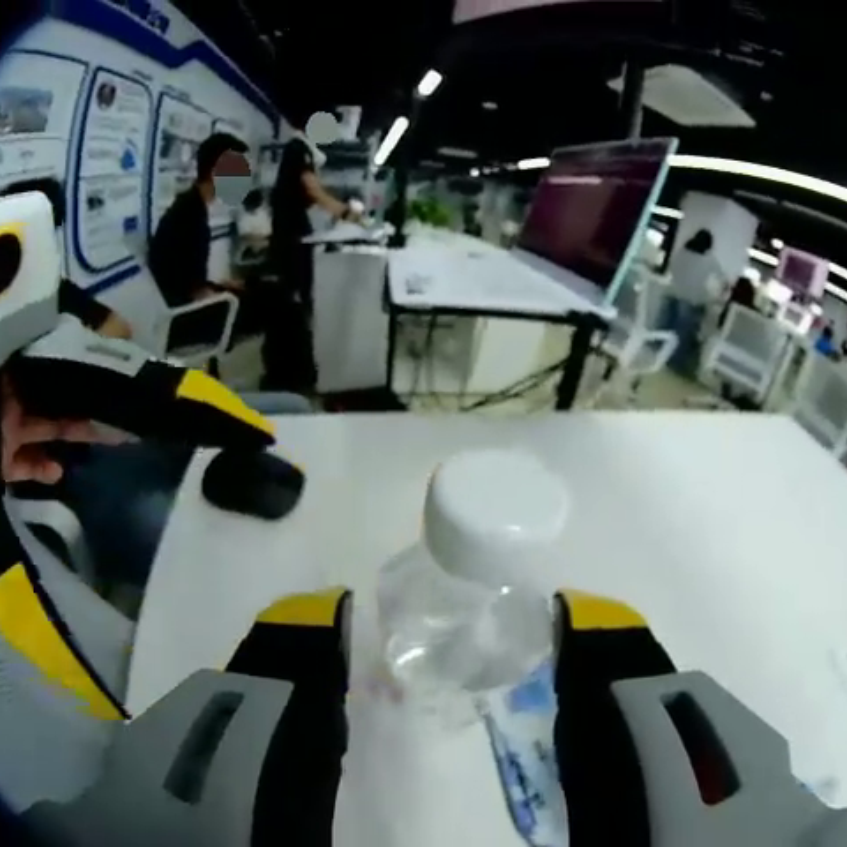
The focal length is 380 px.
need width of the white ribbed cap located at [496, 510]

2.8cm

Need to know the nearer one: the black mouse located at [258, 484] or the white ribbed cap located at [496, 510].

the white ribbed cap

Using depth, how far is the black mouse located at [258, 484] from the bottle located at [466, 625]?

24.9cm

